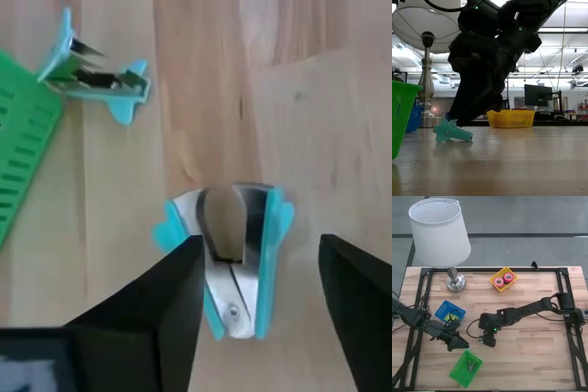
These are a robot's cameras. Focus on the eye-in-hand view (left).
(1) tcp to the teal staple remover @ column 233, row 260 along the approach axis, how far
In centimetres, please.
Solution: 1.4
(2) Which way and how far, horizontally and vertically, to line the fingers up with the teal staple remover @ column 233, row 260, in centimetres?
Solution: 1.2 to the left and 1.0 down
